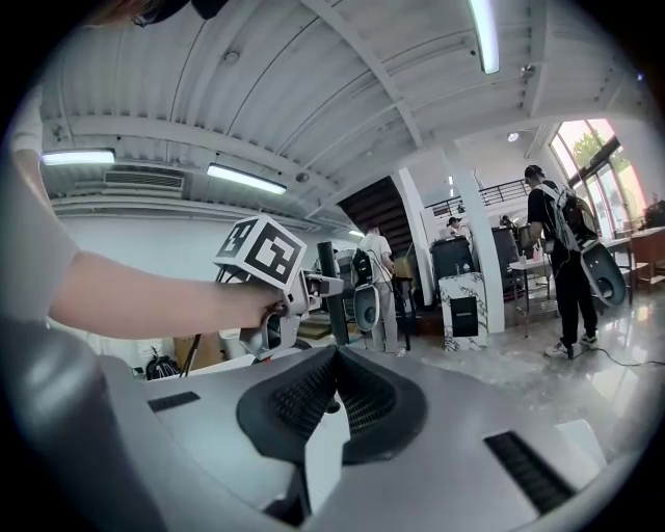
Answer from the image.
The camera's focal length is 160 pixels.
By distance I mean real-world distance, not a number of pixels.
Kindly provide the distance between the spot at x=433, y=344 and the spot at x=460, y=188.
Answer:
304 cm
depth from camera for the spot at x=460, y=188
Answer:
247 cm
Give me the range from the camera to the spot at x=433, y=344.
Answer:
240 cm
